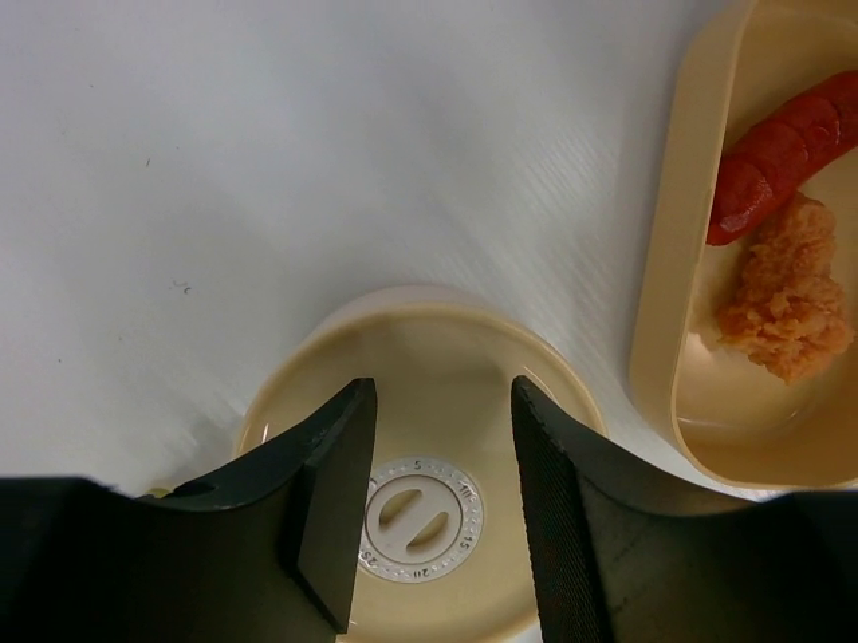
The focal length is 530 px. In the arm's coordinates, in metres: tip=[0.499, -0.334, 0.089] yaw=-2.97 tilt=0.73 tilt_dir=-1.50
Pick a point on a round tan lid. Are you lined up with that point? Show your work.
Round tan lid: pixel (448, 579)
Where the gripper would land if lowered vertically: (439, 389)
Gap right in the picture ≈ 0.003 m
Gap up in the picture ≈ -0.062 m
Picture right, in the arm's axes = (cos(yaw), sin(yaw)) = (cos(-2.97), sin(-2.97)) = (-0.985, -0.171)
Picture up, in the arm's axes = (-sin(yaw), cos(yaw)) = (0.171, -0.985)
Move = gap right * picture right + gap up * picture up = 0.003 * (-0.985, -0.171) + (-0.062) * (0.171, -0.985) = (-0.014, 0.061) m
Target = tip + move = (0.499, -0.334) + (-0.014, 0.061) = (0.485, -0.273) m
Distance to move = sqrt((-0.014)^2 + 0.061^2) = 0.063 m
Lined up (within 0.02 m)? 0.063 >= 0.02, so no
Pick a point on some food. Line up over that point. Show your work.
Food: pixel (784, 318)
Where the gripper would land if lowered vertically: (439, 389)
Gap right in the picture ≈ 0.131 m
Gap up in the picture ≈ 0.014 m
Picture right, in the arm's axes = (cos(yaw), sin(yaw)) = (cos(-2.97), sin(-2.97)) = (-0.985, -0.171)
Picture up, in the arm's axes = (-sin(yaw), cos(yaw)) = (0.171, -0.985)
Move = gap right * picture right + gap up * picture up = 0.131 * (-0.985, -0.171) + 0.014 * (0.171, -0.985) = (-0.127, -0.036) m
Target = tip + move = (0.499, -0.334) + (-0.127, -0.036) = (0.372, -0.370) m
Distance to move = sqrt((-0.127)^2 + (-0.036)^2) = 0.132 m
Lined up before moving (within 0.02 m)? 0.132 >= 0.02, so no
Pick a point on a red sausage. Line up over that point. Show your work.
Red sausage: pixel (811, 130)
Where the gripper would land if lowered vertically: (439, 389)
Gap right in the picture ≈ 0.136 m
Gap up in the picture ≈ 0.081 m
Picture right, in the arm's axes = (cos(yaw), sin(yaw)) = (cos(-2.97), sin(-2.97)) = (-0.985, -0.171)
Picture up, in the arm's axes = (-sin(yaw), cos(yaw)) = (0.171, -0.985)
Move = gap right * picture right + gap up * picture up = 0.136 * (-0.985, -0.171) + 0.081 * (0.171, -0.985) = (-0.120, -0.103) m
Target = tip + move = (0.499, -0.334) + (-0.120, -0.103) = (0.379, -0.437) m
Distance to move = sqrt((-0.120)^2 + (-0.103)^2) = 0.158 m
Lined up before moving (within 0.02 m)? 0.158 >= 0.02, so no
